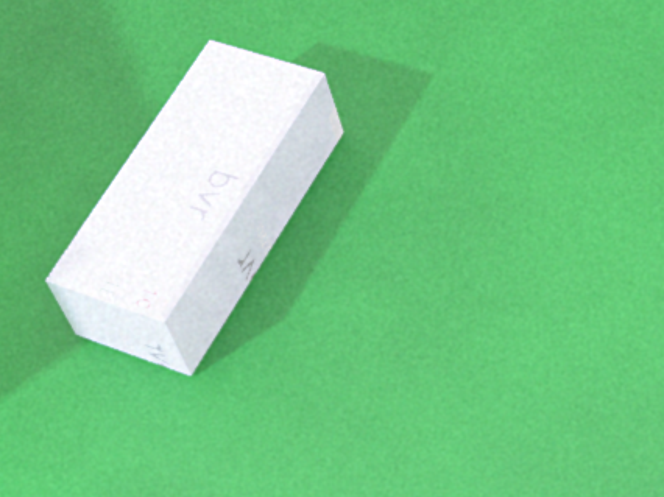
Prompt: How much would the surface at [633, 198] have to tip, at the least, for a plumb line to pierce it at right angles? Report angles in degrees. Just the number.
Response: 0

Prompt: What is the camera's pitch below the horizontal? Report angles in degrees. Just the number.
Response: 52

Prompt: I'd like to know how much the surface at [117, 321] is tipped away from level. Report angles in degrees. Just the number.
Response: 90

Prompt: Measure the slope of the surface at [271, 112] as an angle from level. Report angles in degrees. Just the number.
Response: 0

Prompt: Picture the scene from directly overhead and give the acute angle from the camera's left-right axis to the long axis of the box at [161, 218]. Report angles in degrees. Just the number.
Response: 61

